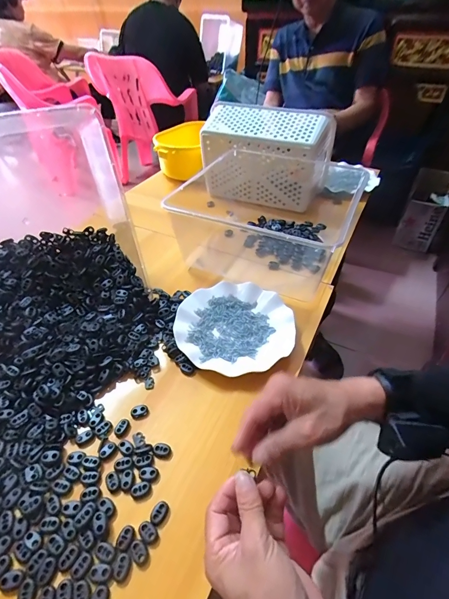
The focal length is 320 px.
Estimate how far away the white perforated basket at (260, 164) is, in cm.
76.9
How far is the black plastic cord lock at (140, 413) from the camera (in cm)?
41.4
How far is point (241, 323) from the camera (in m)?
0.491
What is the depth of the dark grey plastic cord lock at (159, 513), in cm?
33.5
